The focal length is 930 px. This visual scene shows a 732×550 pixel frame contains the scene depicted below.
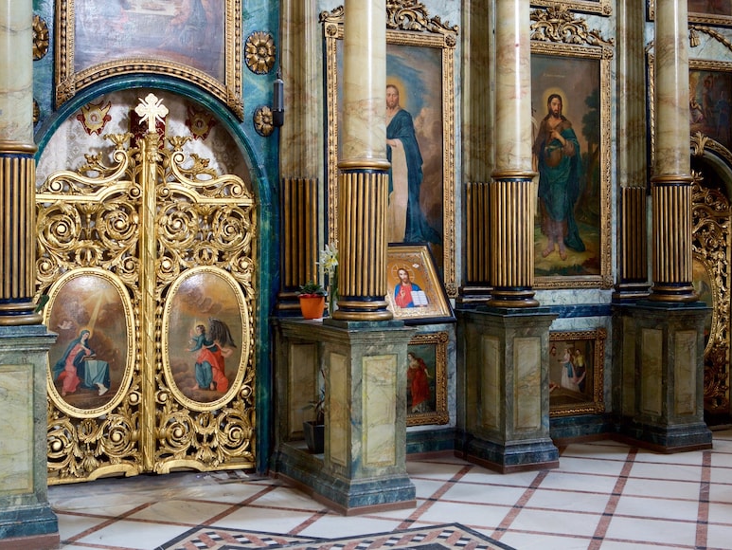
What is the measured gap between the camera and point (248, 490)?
24.9 feet

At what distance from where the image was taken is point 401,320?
7034 mm

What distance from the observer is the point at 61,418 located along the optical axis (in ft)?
24.9

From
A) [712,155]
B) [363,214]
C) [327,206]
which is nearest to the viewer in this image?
[363,214]

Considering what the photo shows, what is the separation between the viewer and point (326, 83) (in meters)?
8.38

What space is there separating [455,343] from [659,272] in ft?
7.17

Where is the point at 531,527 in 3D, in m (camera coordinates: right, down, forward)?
(1.16, 1.77, 6.54)

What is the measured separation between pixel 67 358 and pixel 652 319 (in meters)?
5.61

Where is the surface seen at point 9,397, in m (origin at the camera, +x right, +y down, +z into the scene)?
(-2.32, 0.80, 6.00)

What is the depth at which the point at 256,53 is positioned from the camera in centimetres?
817

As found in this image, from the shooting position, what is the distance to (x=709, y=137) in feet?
33.9

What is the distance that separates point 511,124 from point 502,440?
2813mm

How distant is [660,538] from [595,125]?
4.81 m

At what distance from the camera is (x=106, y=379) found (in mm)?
7777

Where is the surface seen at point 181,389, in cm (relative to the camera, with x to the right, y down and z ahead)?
(-161, 99, 804)

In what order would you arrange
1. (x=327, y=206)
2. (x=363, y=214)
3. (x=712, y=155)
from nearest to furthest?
(x=363, y=214)
(x=327, y=206)
(x=712, y=155)

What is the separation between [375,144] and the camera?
23.4 feet

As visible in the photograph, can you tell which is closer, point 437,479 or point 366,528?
point 366,528

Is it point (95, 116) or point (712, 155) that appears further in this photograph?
point (712, 155)

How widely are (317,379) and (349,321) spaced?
1354 mm

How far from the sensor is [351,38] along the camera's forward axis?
7.12 metres

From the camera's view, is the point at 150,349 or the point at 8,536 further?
the point at 150,349

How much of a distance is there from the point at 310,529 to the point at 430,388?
9.09 ft
